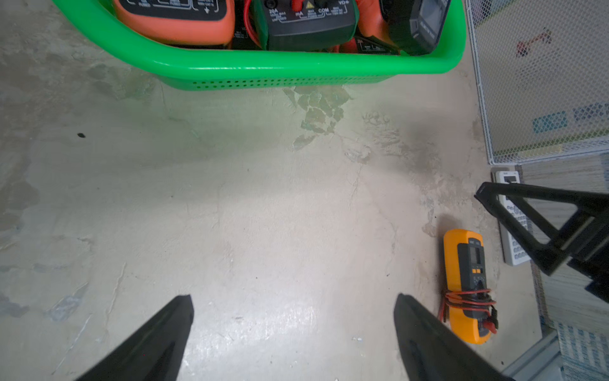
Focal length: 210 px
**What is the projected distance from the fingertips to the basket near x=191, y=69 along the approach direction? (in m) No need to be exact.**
0.08 meters

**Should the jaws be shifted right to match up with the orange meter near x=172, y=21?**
no

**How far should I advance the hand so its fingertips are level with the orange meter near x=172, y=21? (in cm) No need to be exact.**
10 centimeters

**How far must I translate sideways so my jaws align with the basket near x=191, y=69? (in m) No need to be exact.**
0.06 meters left

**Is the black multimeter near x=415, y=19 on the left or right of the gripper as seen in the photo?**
right

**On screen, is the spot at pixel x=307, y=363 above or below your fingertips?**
below

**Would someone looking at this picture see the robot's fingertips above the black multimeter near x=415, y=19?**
no

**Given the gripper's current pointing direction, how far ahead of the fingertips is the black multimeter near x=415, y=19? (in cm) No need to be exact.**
16 centimeters

